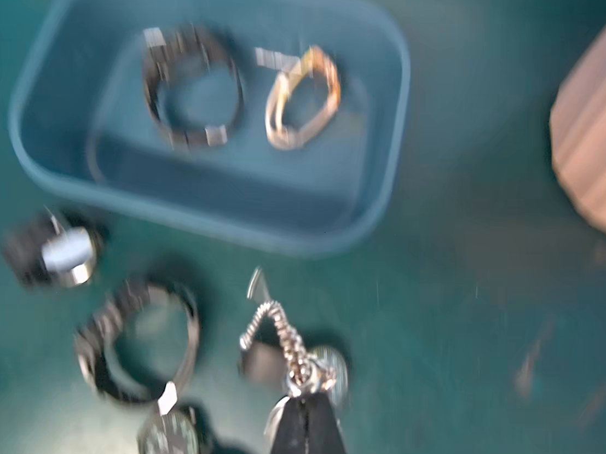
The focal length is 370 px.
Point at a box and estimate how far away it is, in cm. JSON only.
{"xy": [169, 214], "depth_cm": 22.8}
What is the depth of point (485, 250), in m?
0.28
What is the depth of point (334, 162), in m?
0.29
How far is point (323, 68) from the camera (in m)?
0.28
